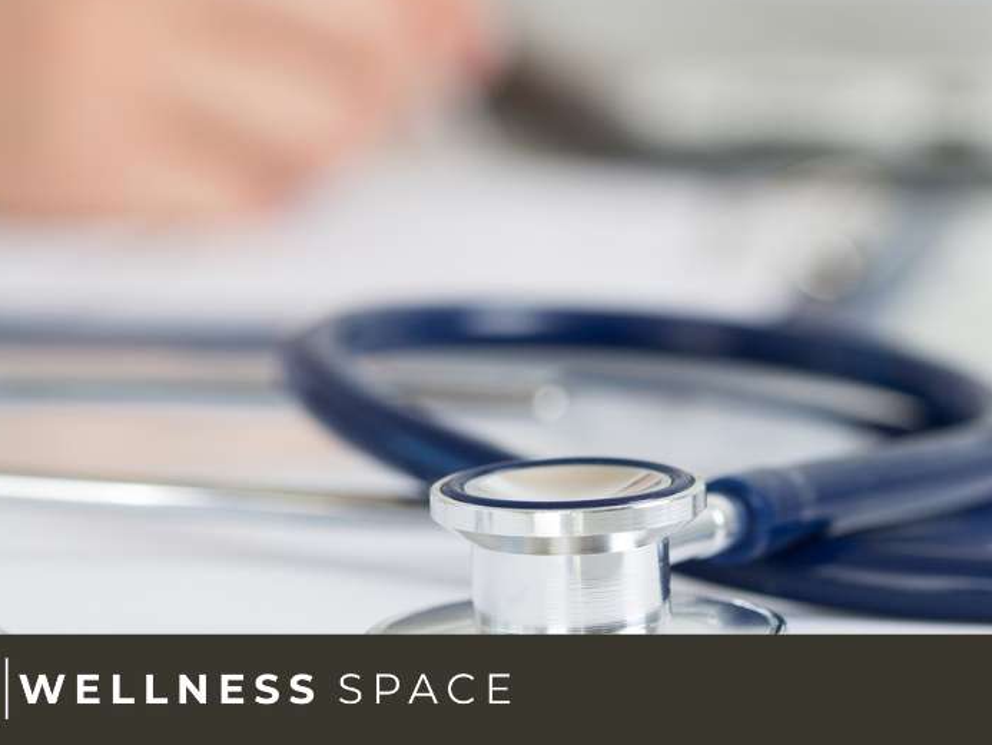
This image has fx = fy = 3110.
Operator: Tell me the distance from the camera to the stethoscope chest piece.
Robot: 36.2 centimeters.
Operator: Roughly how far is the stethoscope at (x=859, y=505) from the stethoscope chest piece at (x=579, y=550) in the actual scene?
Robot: 5.7 centimeters.
